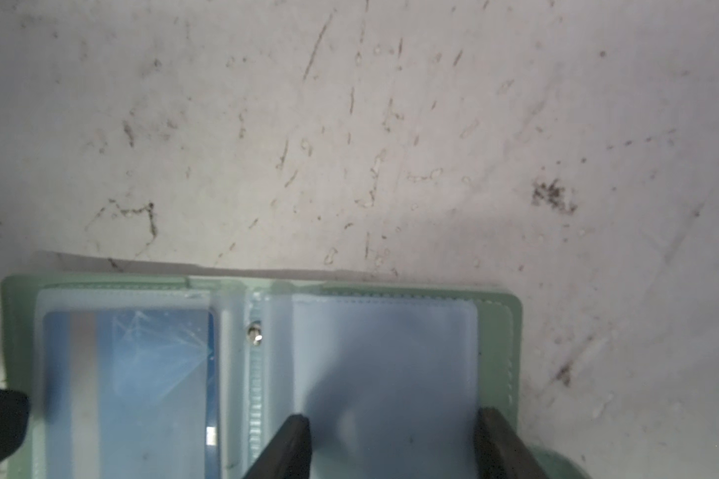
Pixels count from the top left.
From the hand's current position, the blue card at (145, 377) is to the left.
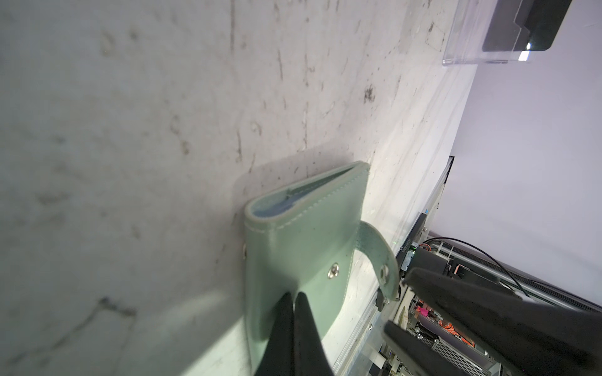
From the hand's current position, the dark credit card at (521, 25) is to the right.
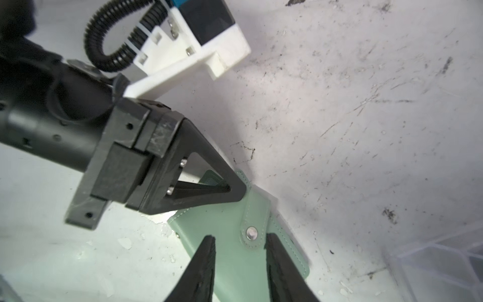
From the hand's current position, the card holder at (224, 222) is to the left.
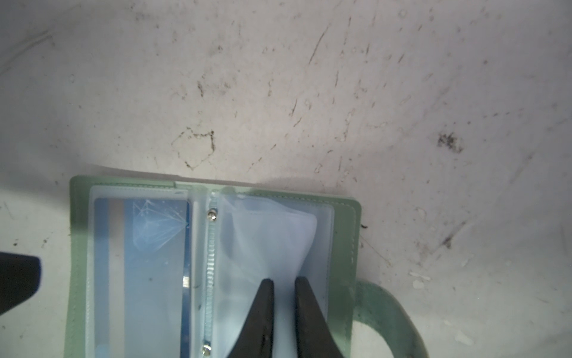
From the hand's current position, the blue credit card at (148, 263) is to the left.
